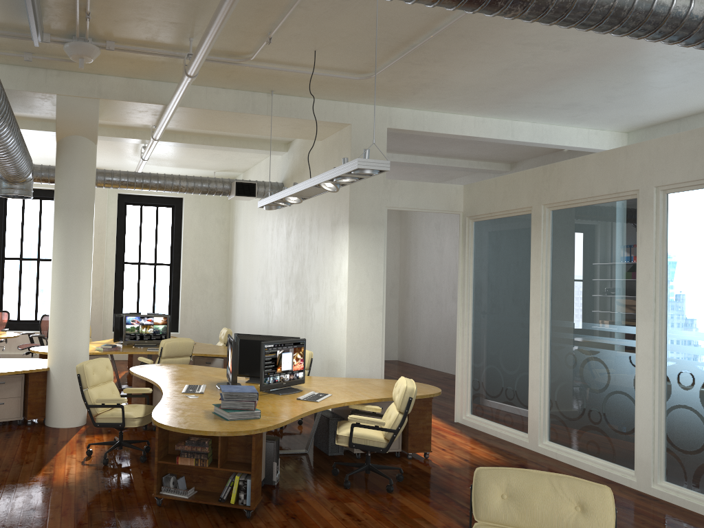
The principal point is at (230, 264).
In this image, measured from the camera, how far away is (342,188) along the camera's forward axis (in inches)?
339

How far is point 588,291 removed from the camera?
21.9 ft

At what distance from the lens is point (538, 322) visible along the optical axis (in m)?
7.29

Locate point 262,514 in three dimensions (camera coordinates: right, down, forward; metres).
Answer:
(0.27, 2.05, 4.99)

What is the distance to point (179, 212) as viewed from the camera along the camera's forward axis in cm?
1500

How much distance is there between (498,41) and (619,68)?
68.8 inches

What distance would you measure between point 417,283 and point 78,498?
1183cm

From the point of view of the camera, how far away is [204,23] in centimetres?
602

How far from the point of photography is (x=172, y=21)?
19.7 feet

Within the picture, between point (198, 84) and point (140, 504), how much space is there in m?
5.15

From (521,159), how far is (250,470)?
9384mm

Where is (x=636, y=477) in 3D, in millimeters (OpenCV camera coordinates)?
(3963, 2080, 5941)

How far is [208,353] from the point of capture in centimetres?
996

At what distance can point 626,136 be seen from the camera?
31.3 ft

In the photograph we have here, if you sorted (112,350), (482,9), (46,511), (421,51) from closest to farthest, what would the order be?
(482,9)
(46,511)
(421,51)
(112,350)

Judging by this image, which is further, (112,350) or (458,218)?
(458,218)

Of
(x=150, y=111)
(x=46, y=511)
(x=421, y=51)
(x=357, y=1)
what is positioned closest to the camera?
(x=46, y=511)

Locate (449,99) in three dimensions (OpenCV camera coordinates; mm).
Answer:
(2940, -2203, 8156)

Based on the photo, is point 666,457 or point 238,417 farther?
point 666,457

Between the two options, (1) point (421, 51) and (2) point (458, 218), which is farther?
(2) point (458, 218)

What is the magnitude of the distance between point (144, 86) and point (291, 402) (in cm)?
437

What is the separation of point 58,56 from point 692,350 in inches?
279

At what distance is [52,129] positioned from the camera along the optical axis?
1005cm
